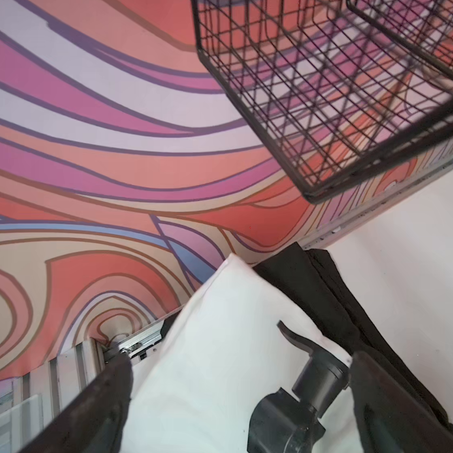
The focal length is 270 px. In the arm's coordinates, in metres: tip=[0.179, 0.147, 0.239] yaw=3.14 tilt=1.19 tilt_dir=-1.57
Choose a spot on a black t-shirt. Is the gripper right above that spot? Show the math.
Black t-shirt: at (312, 280)
Going straight down, the gripper lands at: (240, 436)
Offset right in the picture ~ 0.086 m
Offset up in the picture ~ 0.133 m
Picture right, in the arm's axes = (cos(yaw), sin(yaw)) = (cos(3.14), sin(3.14)) = (-1.000, 0.002)
Picture up, in the arm's axes = (-sin(yaw), cos(yaw)) = (-0.002, -1.000)
Move = offset right * picture right + offset up * picture up = 0.086 * (-1.000, 0.002) + 0.133 * (-0.002, -1.000) = (-0.086, -0.133) m
Target = tip + move = (0.179, 0.147) + (-0.086, -0.133) = (0.093, 0.014) m
Length of the move = sqrt((-0.086)**2 + (-0.133)**2) = 0.158 m
Lined up (within 0.02 m)? 0.158 >= 0.02, so no
